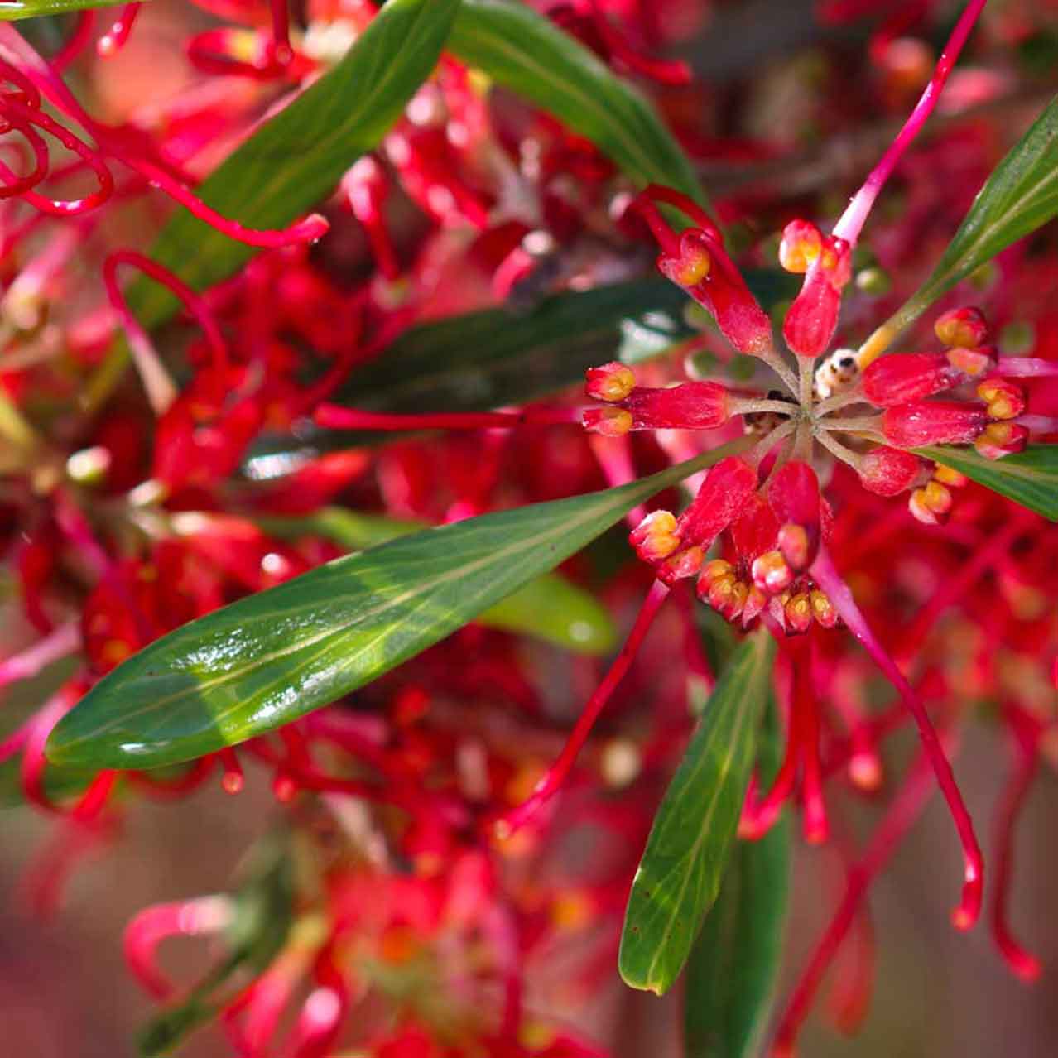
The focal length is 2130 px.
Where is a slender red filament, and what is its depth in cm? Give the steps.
Pixel: (925, 738)
Edge pixels: (821, 547), (980, 912)
Size in the image = √((980 − 821)² + (912 − 547)²) = 398 px
Actual size ≈ 3.2 cm
Depth = focal length × actual size / size in the image = 2130 × 3.2 / 398 = 17.1 cm
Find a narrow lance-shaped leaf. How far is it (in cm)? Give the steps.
Pixel: (328, 630)
Edge pixels: (53, 757), (746, 444)
Size in the image = √((746 − 53)² + (757 − 444)²) = 760 px
Actual size ≈ 6.0 cm
Depth = focal length × actual size / size in the image = 2130 × 6.0 / 760 = 16.8 cm
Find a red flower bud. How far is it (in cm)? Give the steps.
Pixel: (815, 286)
Edge pixels: (813, 357), (815, 227)
Size in the image = √((815 − 813)² + (357 − 227)²) = 130 px
Actual size ≈ 1.0 cm
Depth = focal length × actual size / size in the image = 2130 × 1.0 / 130 = 16.4 cm
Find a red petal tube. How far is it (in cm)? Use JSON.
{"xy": [932, 423], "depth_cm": 16.3}
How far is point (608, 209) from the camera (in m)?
0.212
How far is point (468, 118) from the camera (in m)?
0.213
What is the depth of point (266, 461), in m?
0.212
